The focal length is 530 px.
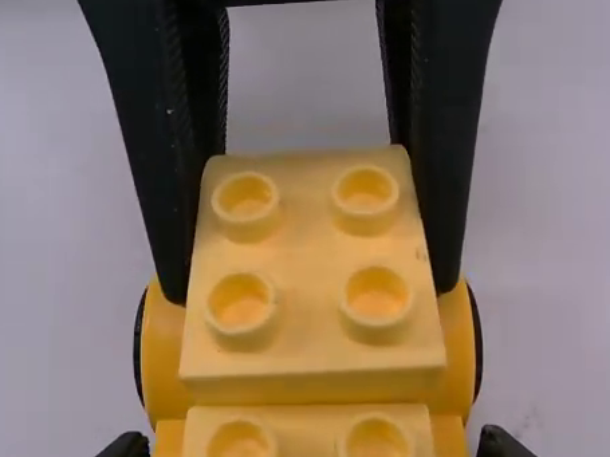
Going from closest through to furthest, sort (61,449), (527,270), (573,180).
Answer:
(61,449)
(527,270)
(573,180)

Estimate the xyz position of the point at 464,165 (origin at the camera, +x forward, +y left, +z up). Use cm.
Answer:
(7.4, -2.2, 0.9)

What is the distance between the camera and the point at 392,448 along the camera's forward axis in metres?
0.060

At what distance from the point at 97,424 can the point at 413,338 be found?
2.99 inches

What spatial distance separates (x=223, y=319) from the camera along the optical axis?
0.067 metres

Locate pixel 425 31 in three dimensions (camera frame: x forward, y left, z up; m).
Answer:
(0.071, -0.016, 0.026)

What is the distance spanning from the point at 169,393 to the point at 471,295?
0.172 ft

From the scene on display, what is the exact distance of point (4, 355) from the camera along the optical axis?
0.118 metres

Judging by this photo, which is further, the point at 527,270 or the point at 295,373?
the point at 527,270

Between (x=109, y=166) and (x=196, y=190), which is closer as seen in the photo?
(x=196, y=190)

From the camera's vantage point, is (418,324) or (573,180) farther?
(573,180)

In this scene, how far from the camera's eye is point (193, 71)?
9.9 centimetres

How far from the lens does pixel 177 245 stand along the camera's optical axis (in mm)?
76

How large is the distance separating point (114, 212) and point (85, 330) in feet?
0.126

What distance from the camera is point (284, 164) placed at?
0.264ft

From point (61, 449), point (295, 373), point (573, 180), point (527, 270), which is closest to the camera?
point (295, 373)

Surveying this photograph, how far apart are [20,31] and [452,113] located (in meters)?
0.210

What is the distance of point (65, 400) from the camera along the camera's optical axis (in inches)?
4.34

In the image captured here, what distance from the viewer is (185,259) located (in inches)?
3.02

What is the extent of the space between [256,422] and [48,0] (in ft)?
0.783

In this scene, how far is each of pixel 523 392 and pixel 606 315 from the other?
0.100 feet

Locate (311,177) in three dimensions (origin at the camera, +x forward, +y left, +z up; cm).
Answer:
(7.8, -0.1, 0.7)

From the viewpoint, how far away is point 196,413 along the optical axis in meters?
0.064
